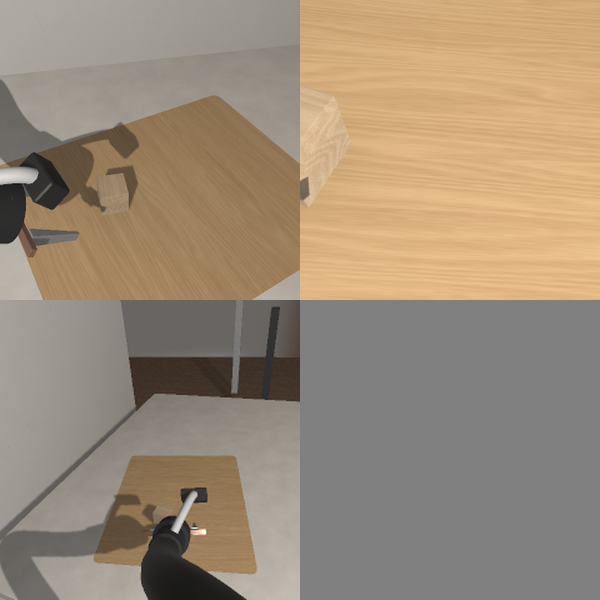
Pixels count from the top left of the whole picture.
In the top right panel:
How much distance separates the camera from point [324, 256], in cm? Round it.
roughly 17 cm
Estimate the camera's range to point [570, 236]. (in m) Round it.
roughly 0.17 m
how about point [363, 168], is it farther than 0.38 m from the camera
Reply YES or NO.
NO
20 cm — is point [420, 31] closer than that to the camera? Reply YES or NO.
NO
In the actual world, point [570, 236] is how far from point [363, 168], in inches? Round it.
roughly 4 in
